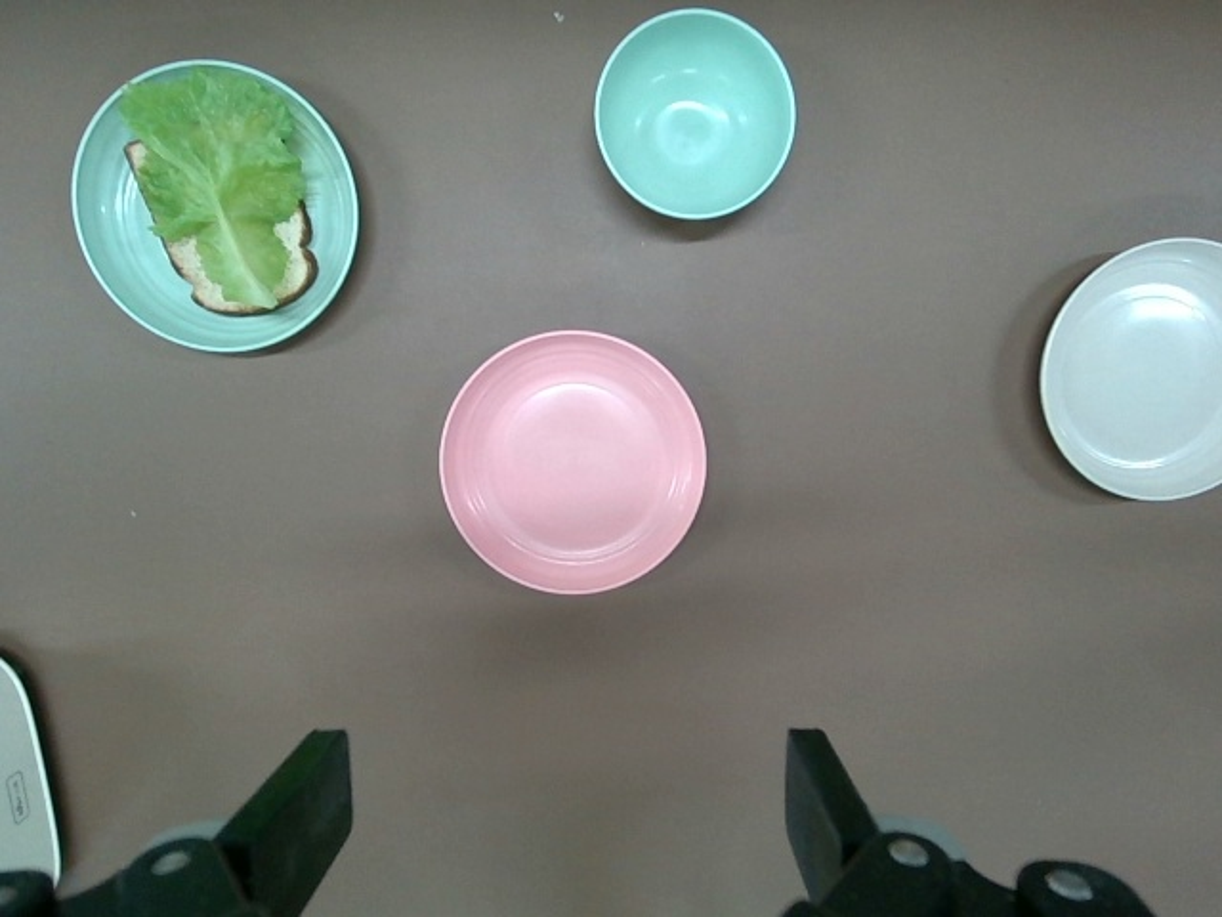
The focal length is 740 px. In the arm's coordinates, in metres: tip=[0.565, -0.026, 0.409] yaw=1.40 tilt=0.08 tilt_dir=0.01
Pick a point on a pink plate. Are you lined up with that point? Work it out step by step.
Pink plate: pixel (573, 463)
Where the gripper would land: (596, 460)
Error right in the image: about -0.018 m
Error up in the image: about -0.002 m
Image right, in the arm's axes = (cos(yaw), sin(yaw)) = (cos(1.40), sin(1.40)) = (0.170, 0.985)
Image up, in the arm's axes = (-sin(yaw), cos(yaw)) = (-0.985, 0.170)
Move = error right * image right + error up * image up = -0.018 * (0.170, 0.985) + (-0.002) * (-0.985, 0.170) = (-0.001, -0.018) m
Target = tip + move = (0.565, -0.026) + (-0.001, -0.018) = (0.564, -0.044) m
Length of the move = sqrt((-0.001)^2 + (-0.018)^2) = 0.018 m
Lined up (within 0.02 m)? 0.018 < 0.02, so yes
